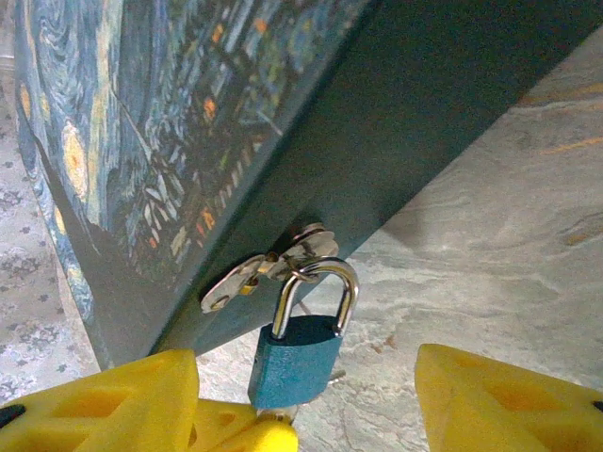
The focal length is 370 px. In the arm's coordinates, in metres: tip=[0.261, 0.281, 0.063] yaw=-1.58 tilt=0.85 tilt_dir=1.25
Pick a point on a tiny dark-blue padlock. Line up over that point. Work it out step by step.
Tiny dark-blue padlock: pixel (296, 359)
Where the gripper would land: (332, 351)
Gap right in the picture ≈ -0.007 m
Gap up in the picture ≈ -0.002 m
Picture right, in the arm's axes = (cos(yaw), sin(yaw)) = (cos(-1.58), sin(-1.58)) = (-0.009, -1.000)
Picture up, in the arm's axes = (-sin(yaw), cos(yaw)) = (1.000, -0.009)
Move = gap right × picture right + gap up × picture up = -0.007 × (-0.009, -1.000) + (-0.002) × (1.000, -0.009) = (-0.002, 0.007) m
Goal = tip + move = (0.261, 0.281) + (-0.002, 0.007) = (0.259, 0.288) m
Length of the move = √((-0.002)² + 0.007²) = 0.007 m
Lined up to begin with (within 0.02 m)? 0.007 < 0.02, so yes
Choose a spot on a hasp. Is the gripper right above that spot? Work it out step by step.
Hasp: pixel (273, 266)
Where the gripper would land: (332, 351)
Gap right in the picture ≈ -0.004 m
Gap up in the picture ≈ 0.027 m
Picture right, in the arm's axes = (cos(yaw), sin(yaw)) = (cos(-1.58), sin(-1.58)) = (-0.009, -1.000)
Picture up, in the arm's axes = (-sin(yaw), cos(yaw)) = (1.000, -0.009)
Move = gap right × picture right + gap up × picture up = -0.004 × (-0.009, -1.000) + 0.027 × (1.000, -0.009) = (0.027, 0.004) m
Goal = tip + move = (0.261, 0.281) + (0.027, 0.004) = (0.288, 0.285) m
Length of the move = √(0.027² + 0.004²) = 0.027 m
Lined up (within 0.02 m)? 0.027 ≥ 0.02, so no
